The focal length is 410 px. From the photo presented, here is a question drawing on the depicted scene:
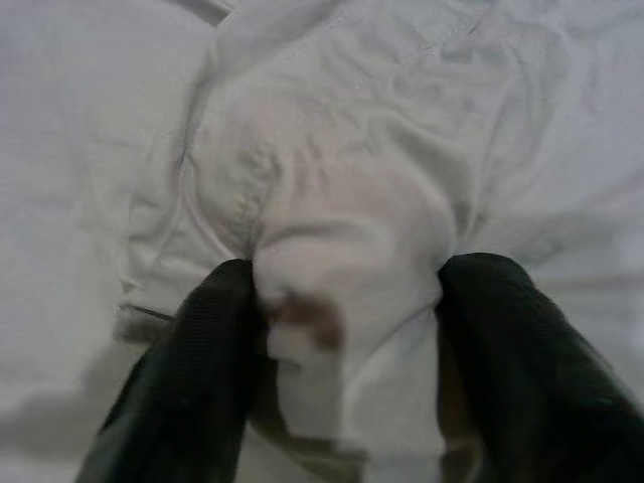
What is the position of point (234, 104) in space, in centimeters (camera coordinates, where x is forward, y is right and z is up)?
(10.6, -2.3, 3.6)

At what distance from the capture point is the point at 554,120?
10.3 centimetres

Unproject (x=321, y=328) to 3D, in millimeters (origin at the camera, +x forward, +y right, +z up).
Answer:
(75, -1, -16)

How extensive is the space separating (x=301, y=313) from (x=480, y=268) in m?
0.035

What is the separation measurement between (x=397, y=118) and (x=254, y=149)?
0.034 m

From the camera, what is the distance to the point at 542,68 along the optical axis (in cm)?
10.5

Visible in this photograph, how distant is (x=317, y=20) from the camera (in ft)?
0.417

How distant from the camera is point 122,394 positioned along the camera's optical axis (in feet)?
0.202

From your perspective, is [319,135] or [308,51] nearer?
[319,135]

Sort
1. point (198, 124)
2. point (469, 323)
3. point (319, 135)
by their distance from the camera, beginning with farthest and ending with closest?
1. point (198, 124)
2. point (319, 135)
3. point (469, 323)

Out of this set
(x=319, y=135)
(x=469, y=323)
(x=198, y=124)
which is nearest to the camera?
(x=469, y=323)

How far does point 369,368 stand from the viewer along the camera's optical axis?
76 mm

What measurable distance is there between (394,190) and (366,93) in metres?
0.031

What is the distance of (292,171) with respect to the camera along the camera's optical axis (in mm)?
87

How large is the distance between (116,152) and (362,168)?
0.250 ft

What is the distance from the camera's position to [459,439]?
0.250 feet

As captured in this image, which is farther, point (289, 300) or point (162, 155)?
point (162, 155)

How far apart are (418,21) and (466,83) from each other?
2.3 centimetres

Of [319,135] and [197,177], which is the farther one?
[197,177]

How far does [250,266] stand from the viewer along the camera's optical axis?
0.283 feet

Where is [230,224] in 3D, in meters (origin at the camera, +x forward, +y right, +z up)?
(0.099, -0.023, 0.004)

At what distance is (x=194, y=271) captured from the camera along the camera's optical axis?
0.326 feet

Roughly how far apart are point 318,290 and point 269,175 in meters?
0.031
